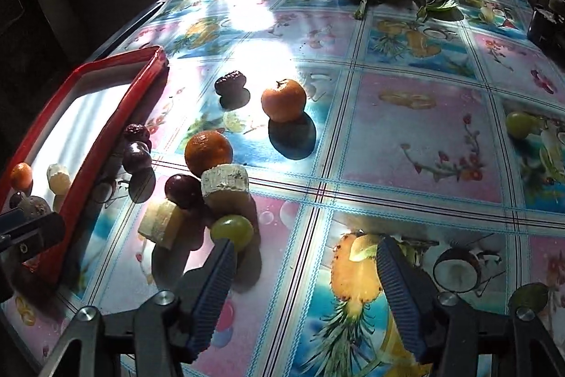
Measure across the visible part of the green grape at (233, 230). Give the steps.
Actual span ≈ 2.4 cm
Opposite edges: (214, 222), (251, 239)
Span in the image = √((251 - 214)² + (239 - 222)²) = 41 px
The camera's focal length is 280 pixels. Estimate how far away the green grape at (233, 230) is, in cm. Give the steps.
Distance from the camera = focal length · actual span / span in the image = 280 · 2.4 / 41 = 16.4 cm
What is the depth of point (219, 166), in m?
0.175
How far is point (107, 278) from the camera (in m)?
0.163
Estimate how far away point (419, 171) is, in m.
0.191
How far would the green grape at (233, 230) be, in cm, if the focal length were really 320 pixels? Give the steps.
Distance from the camera = focal length · actual span / span in the image = 320 · 2.4 / 41 = 18.7 cm
